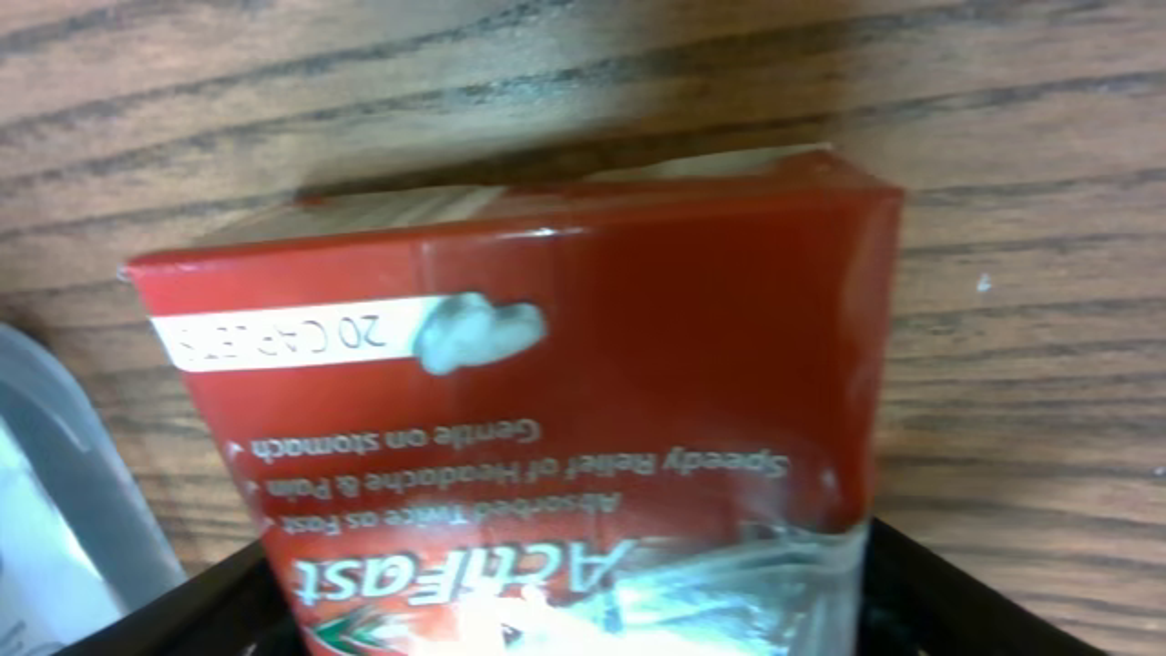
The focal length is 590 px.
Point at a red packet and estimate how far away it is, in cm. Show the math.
Position in the image: (536, 401)
Edge pixels: (197, 403), (875, 403)
Size in the image = 875 - 197 = 678 px
True size: about 6.6 cm
Depth = focal length * true size / size in the image = 590 * 6.6 / 678 = 5.7 cm
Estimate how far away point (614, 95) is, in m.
0.071
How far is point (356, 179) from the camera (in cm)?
8.0
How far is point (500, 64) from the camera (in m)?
0.071
